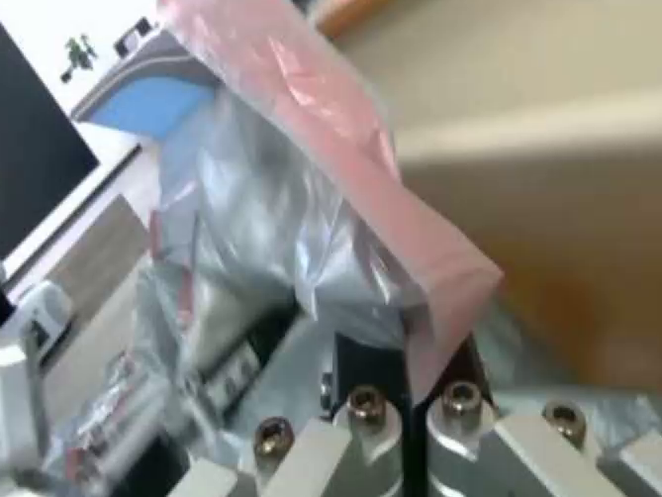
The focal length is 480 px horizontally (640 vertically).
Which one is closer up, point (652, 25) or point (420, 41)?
point (652, 25)
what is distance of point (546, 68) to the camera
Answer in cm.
about 35.2 cm
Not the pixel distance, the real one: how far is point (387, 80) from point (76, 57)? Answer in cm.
about 466.5 cm
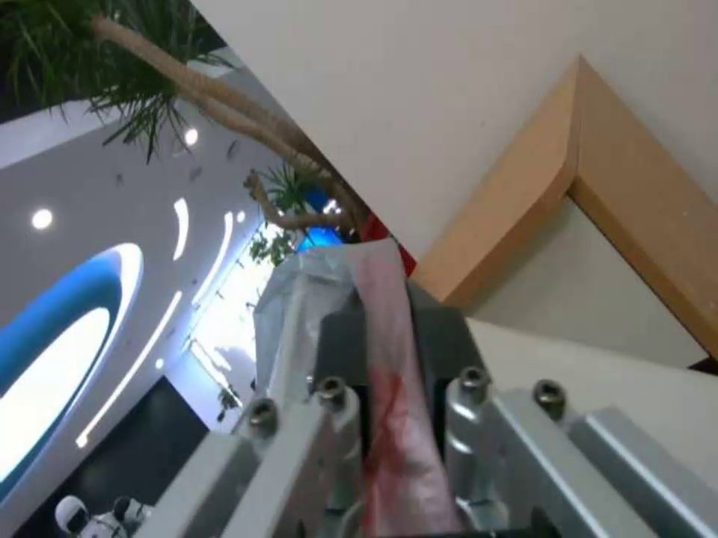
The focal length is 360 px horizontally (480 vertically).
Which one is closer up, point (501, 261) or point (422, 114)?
point (501, 261)
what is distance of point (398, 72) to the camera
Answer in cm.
about 66.9 cm
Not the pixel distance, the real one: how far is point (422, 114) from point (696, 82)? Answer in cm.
about 39.2 cm
